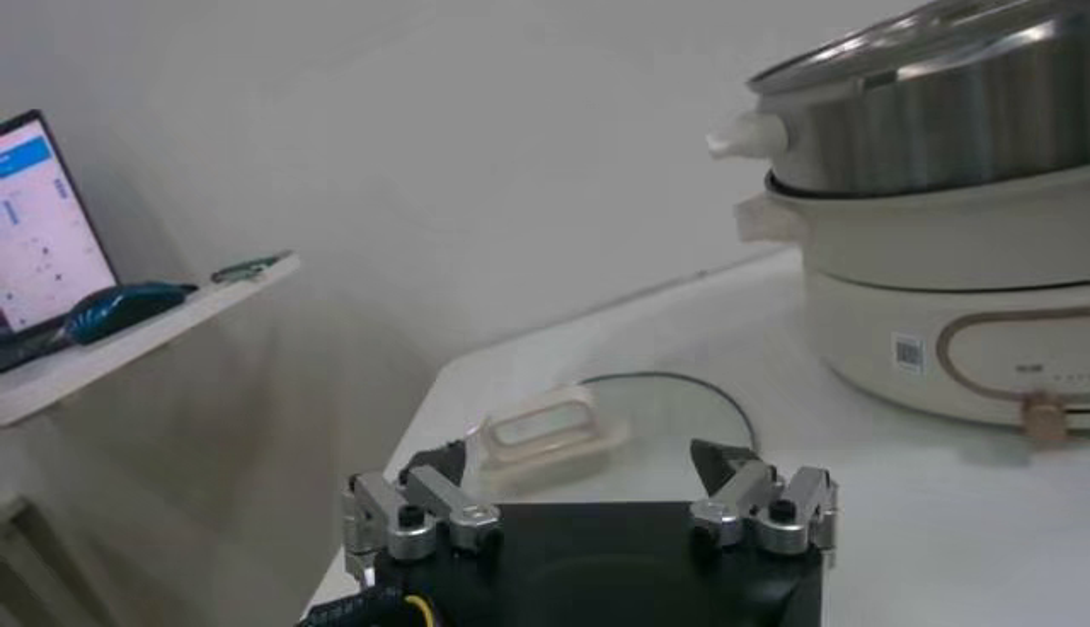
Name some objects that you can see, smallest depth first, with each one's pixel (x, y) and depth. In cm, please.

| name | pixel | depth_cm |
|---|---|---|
| metal steamer pot | [942, 94] | 25.5 |
| white plastic handle | [755, 135] | 35.4 |
| white shelf | [26, 391] | 36.4 |
| white plastic handle | [758, 218] | 39.3 |
| laptop | [51, 256] | 72.1 |

